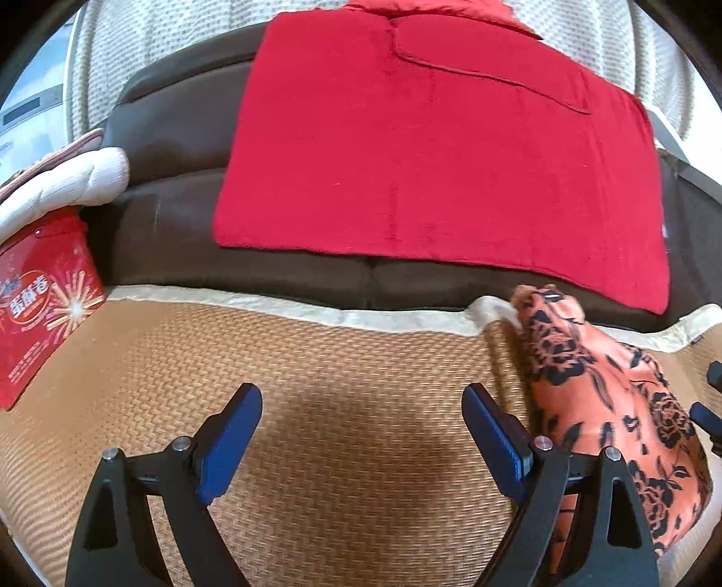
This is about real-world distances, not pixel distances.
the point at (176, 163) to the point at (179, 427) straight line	42.9 centimeters.
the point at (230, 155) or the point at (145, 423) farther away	The point at (230, 155).
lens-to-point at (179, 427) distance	19.2 centimeters.
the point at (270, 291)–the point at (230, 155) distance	22.8 centimeters.
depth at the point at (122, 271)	35.6 centimeters.
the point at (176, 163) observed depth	35.8 centimeters.
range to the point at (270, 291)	37.5 centimeters.
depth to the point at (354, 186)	33.6 centimeters.
